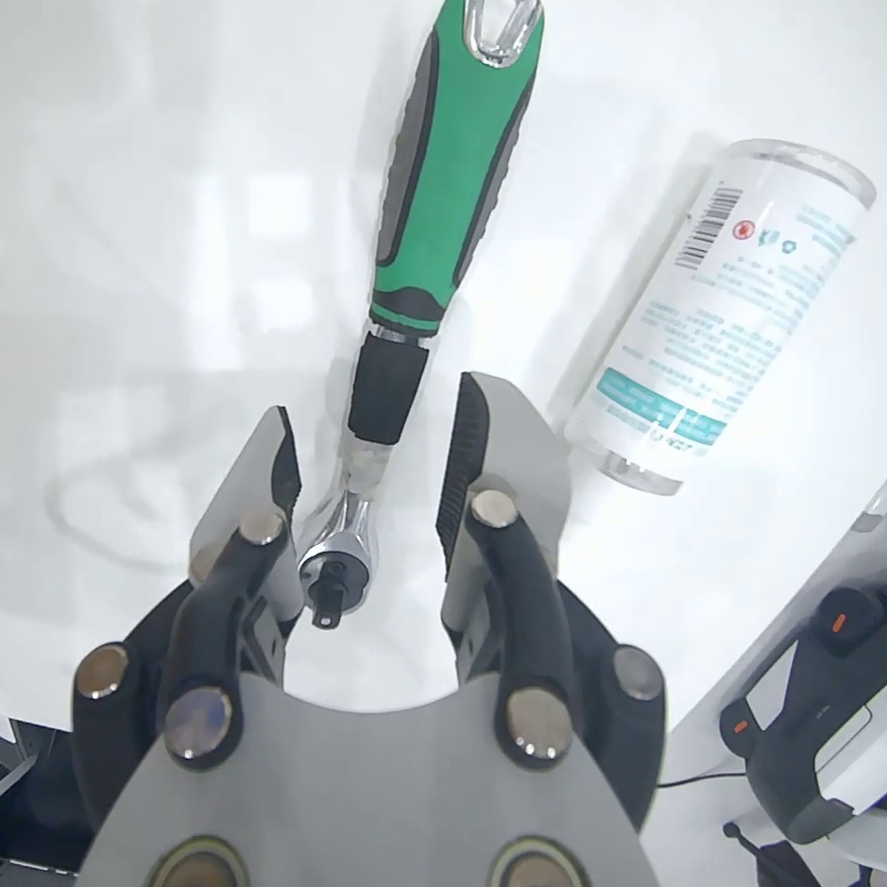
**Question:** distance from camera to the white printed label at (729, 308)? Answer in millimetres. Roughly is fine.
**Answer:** 115 mm

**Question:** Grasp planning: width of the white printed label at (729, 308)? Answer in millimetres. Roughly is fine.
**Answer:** 39 mm

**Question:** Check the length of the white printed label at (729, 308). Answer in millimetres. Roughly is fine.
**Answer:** 99 mm

